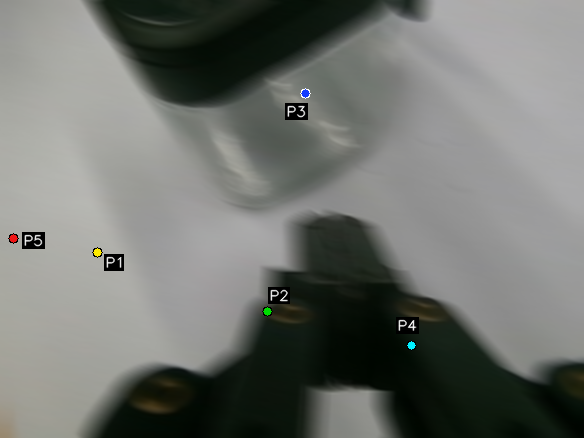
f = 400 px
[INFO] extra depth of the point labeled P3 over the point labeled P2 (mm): 97
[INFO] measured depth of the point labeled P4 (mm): 61
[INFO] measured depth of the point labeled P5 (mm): 166
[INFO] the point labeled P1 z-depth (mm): 159
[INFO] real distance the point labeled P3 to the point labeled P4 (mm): 131
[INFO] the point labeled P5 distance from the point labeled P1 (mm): 40
